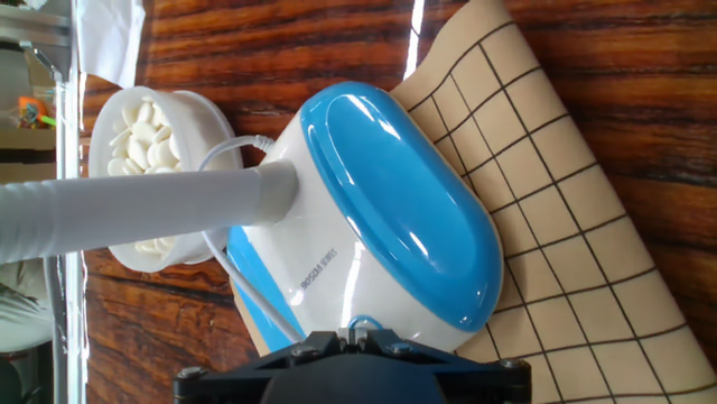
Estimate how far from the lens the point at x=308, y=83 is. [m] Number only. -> 0.322
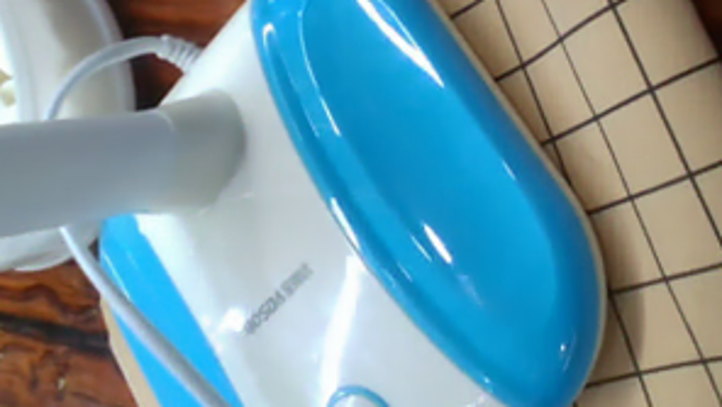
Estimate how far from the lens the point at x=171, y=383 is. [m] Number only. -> 0.378
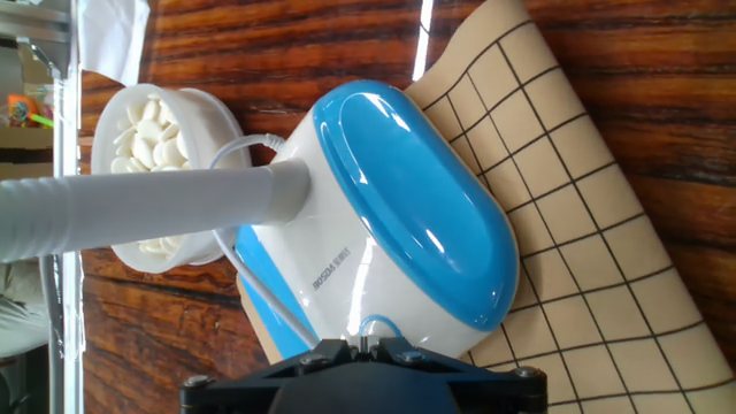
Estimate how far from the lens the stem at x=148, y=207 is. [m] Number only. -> 0.222
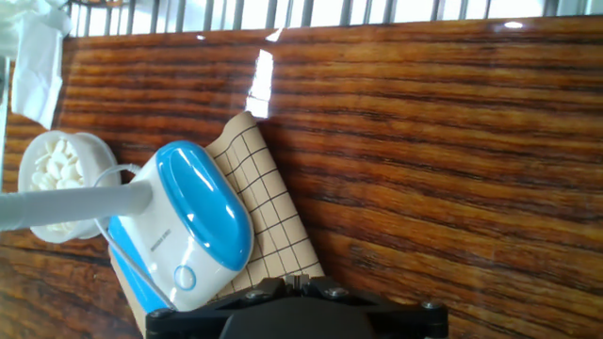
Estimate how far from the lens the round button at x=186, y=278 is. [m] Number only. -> 0.420
